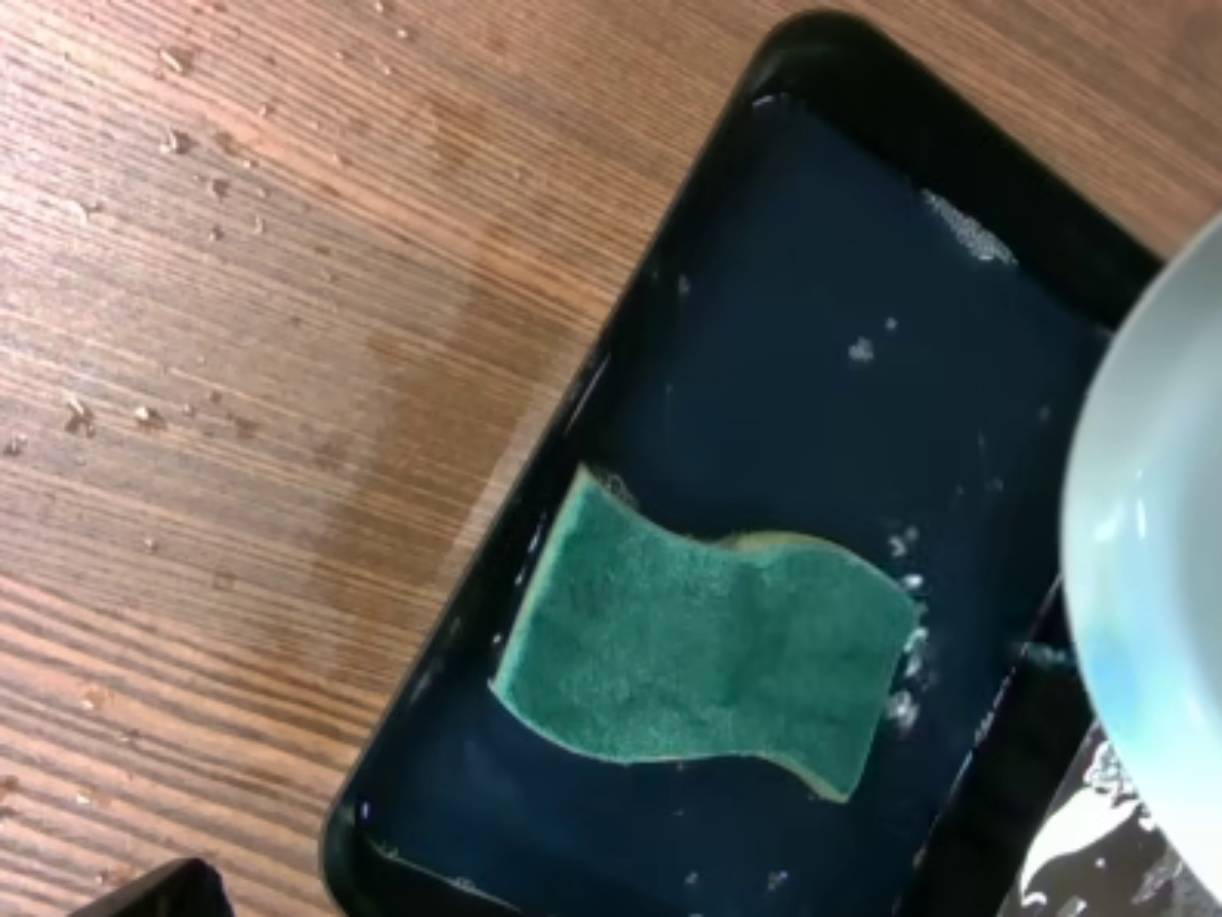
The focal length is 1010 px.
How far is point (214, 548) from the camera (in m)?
0.26
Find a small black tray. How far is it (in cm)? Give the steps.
Location: (810, 372)
Opposite edges: (544, 436), (1079, 737)
Apparent size = √((1079 − 544)² + (737 − 436)²) = 614 px
Physical size ≈ 19.8 cm
Depth = focal length × physical size ÷ apparent size = 1010 × 19.8 ÷ 614 = 32.6 cm
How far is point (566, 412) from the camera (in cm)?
28.9
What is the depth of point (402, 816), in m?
0.28
